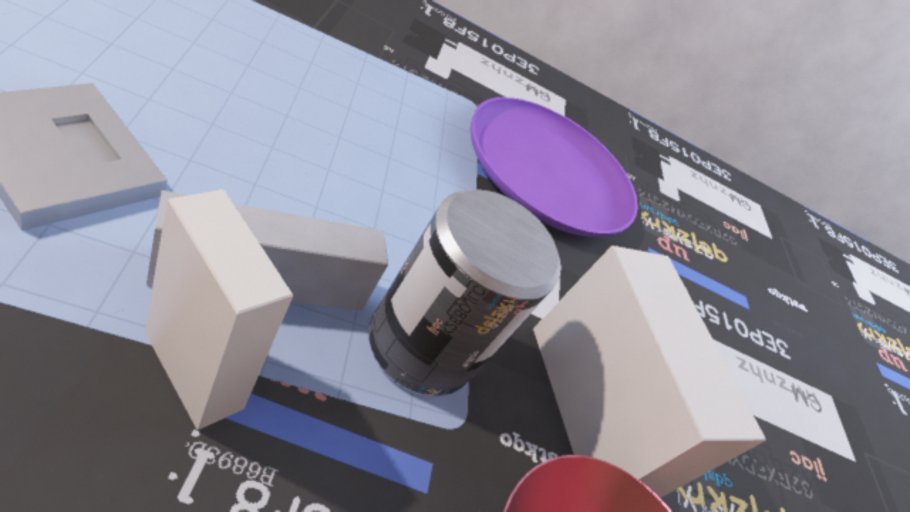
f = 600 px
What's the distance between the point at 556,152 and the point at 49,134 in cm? Around 43.5 cm
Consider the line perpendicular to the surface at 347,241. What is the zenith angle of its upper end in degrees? Around 0°
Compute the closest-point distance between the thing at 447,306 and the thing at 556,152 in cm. Around 14.1 cm
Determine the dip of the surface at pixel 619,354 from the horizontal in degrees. Around 90°
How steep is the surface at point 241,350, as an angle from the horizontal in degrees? Around 90°
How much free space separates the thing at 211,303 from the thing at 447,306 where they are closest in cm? Around 8.0 cm
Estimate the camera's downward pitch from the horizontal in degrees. Around 41°
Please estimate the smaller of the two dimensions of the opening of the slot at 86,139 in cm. Around 2.0 cm
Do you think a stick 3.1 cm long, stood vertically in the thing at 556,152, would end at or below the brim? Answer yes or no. No
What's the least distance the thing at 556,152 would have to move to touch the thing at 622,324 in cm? Around 9.6 cm
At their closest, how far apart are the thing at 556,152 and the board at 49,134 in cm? Around 25.6 cm
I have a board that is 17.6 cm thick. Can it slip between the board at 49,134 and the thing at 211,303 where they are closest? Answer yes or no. No
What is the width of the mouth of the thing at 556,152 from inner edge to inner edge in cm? Around 17.8 cm
